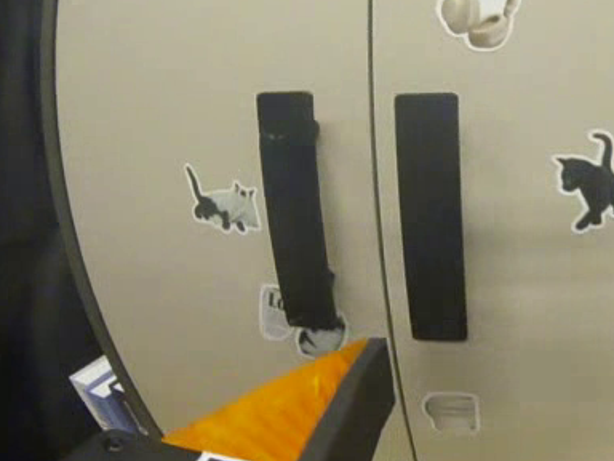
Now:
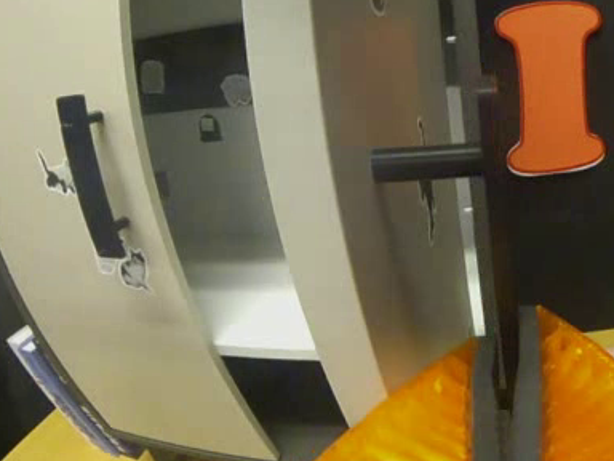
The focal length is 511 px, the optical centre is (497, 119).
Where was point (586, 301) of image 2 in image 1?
out of view
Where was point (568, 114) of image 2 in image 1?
out of view
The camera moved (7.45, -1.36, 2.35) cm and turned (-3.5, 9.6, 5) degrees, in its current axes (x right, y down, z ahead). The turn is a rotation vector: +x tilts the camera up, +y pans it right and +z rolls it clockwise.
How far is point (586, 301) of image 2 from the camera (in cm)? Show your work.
Same point in image 1: out of view, so can't triangulate
Depth ≈ 35.4 cm
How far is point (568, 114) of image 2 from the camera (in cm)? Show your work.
Same point in image 1: out of view, so can't triangulate
Depth ≈ 32.5 cm
